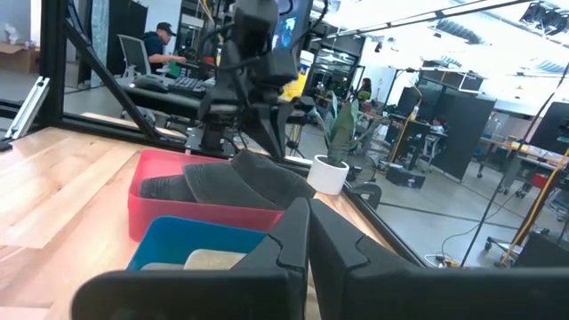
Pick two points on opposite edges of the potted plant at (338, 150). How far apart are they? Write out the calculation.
Actual size ≈ 23.2 cm
Edge pixels: (332, 194), (346, 101)
Size in the image = √((346 - 332)² + (194 - 101)²) = 94 px
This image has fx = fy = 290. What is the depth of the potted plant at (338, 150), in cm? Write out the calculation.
Depth = focal length · actual size / size in the image = 290 · 23.2 / 94 = 71.6 cm
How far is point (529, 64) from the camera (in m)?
3.955
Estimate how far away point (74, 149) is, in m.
0.573
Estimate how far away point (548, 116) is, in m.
2.467
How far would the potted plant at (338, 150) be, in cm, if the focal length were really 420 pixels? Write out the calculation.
Depth = focal length · actual size / size in the image = 420 · 23.2 / 94 = 103.7 cm
